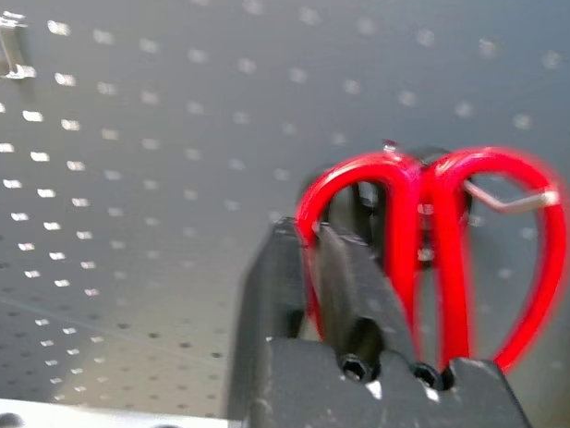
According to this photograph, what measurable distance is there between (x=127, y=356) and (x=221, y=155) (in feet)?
0.609

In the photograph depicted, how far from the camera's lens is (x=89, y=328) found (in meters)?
0.266

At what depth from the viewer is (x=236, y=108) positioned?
0.166 meters

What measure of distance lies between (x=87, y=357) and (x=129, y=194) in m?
0.163

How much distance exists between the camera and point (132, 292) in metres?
0.239

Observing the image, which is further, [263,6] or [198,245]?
[198,245]

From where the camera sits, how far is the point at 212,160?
0.595ft

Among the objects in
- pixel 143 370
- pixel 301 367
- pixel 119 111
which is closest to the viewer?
pixel 301 367

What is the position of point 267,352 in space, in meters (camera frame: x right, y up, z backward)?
(-0.003, -0.024, -0.062)

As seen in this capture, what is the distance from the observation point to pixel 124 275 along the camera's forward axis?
0.763 feet

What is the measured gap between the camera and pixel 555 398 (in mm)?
207

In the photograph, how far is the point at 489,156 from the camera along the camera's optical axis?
0.369 ft

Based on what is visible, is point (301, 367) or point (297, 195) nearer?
point (301, 367)

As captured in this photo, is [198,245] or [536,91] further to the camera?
[198,245]

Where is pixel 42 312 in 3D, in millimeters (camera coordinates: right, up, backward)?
(-179, -73, -268)

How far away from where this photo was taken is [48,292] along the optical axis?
0.256 metres

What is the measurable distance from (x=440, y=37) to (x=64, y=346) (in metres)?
0.322

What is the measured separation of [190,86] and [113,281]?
143 millimetres

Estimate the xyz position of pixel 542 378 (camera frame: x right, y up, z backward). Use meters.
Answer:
(0.144, -0.092, -0.202)

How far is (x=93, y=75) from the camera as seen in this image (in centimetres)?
17.2

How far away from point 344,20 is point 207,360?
8.88 inches

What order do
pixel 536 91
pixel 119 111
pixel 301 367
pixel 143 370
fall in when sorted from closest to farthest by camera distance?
pixel 301 367 < pixel 536 91 < pixel 119 111 < pixel 143 370

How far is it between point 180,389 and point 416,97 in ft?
0.856
